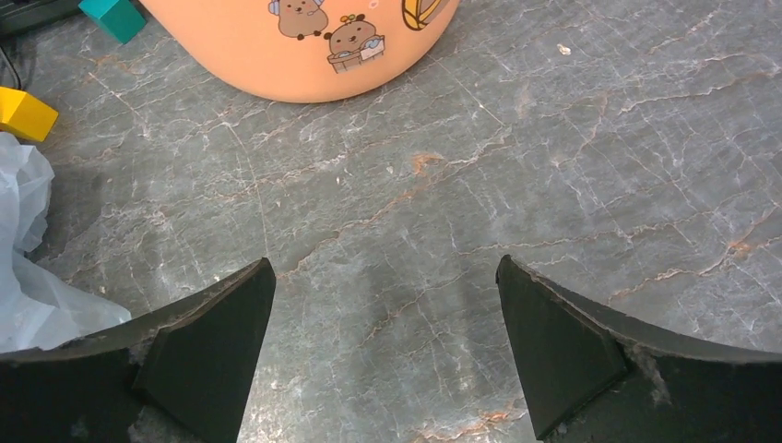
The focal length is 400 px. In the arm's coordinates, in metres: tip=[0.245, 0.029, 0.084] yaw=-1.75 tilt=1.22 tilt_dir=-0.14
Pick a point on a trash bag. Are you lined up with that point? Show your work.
Trash bag: at (50, 313)
Where the gripper would land if lowered vertically: (399, 298)
Gap right in the image ≈ -0.162 m
Gap up in the image ≈ -0.012 m
Image right, in the arm's axes = (cos(yaw), sin(yaw)) = (cos(-1.75), sin(-1.75)) = (-0.178, -0.984)
Image up, in the arm's axes = (-sin(yaw), cos(yaw)) = (0.984, -0.178)
Move = gap right × image right + gap up × image up = -0.162 × (-0.178, -0.984) + (-0.012) × (0.984, -0.178) = (0.017, 0.162) m
Goal = tip + move = (0.245, 0.029) + (0.017, 0.162) = (0.262, 0.191) m
Distance to move = √(0.017² + 0.162²) = 0.163 m
Lined up (within 0.02 m)? 0.163 ≥ 0.02, so no
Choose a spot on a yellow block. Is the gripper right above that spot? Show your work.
Yellow block: at (28, 117)
Where the gripper would land if lowered vertically: (399, 298)
Gap right in the image ≈ -0.250 m
Gap up in the image ≈ 0.121 m
Image right, in the arm's axes = (cos(yaw), sin(yaw)) = (cos(-1.75), sin(-1.75)) = (-0.178, -0.984)
Image up, in the arm's axes = (-sin(yaw), cos(yaw)) = (0.984, -0.178)
Move = gap right × image right + gap up × image up = -0.250 × (-0.178, -0.984) + 0.121 × (0.984, -0.178) = (0.164, 0.224) m
Goal = tip + move = (0.245, 0.029) + (0.164, 0.224) = (0.409, 0.253) m
Distance to move = √(0.164² + 0.224²) = 0.278 m
Lined up (within 0.02 m)? 0.278 ≥ 0.02, so no
